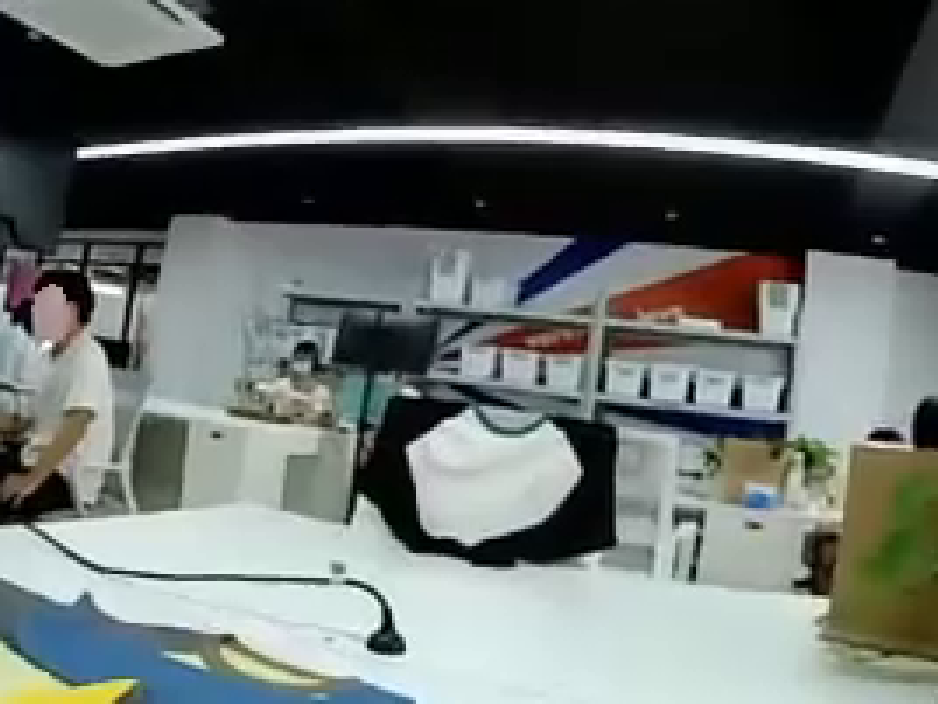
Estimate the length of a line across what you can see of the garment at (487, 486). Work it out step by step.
Real span ≈ 46.2 cm
Endpoints: (366, 469), (615, 504)
Span in the image = √((615 - 366)² + (504 - 469)²) = 251 px
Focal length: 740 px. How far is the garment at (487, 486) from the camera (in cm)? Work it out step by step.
Distance from the camera = focal length × real span / span in the image = 740 × 46.2 / 251 = 136.2 cm
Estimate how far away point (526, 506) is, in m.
1.275
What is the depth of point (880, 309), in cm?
509.6
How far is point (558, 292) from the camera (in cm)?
552.7
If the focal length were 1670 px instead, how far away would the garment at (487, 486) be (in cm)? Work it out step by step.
Distance from the camera = focal length × real span / span in the image = 1670 × 46.2 / 251 = 307.4 cm
